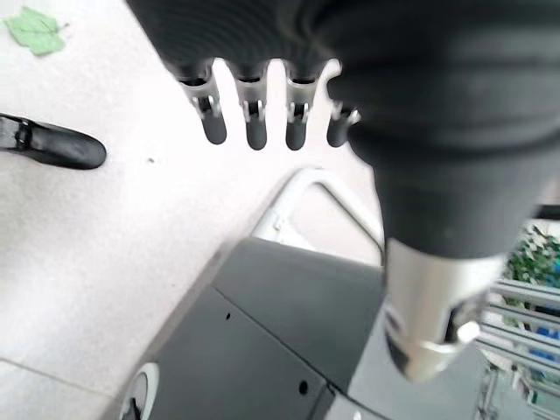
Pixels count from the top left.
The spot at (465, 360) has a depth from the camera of 14.9in.
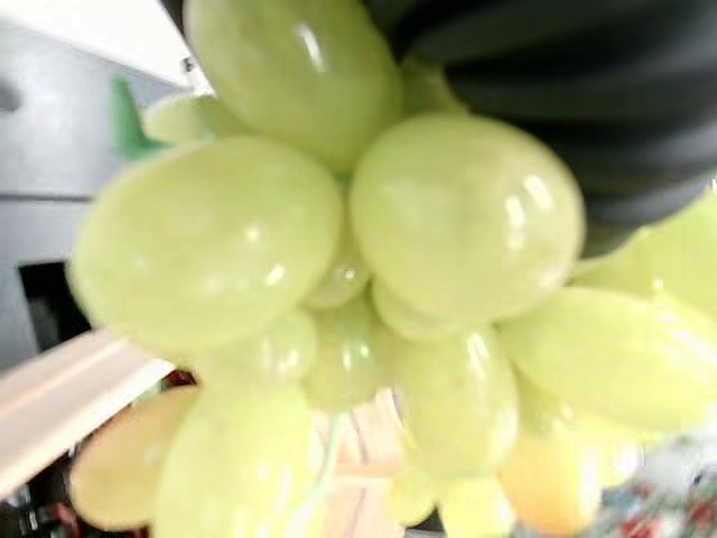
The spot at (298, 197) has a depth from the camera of 2.0in.
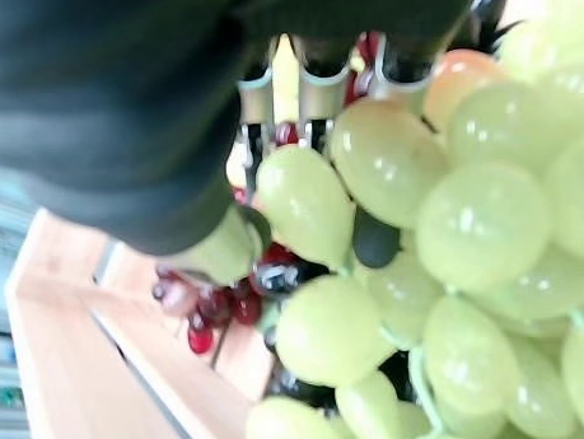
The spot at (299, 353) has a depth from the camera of 4.6in.
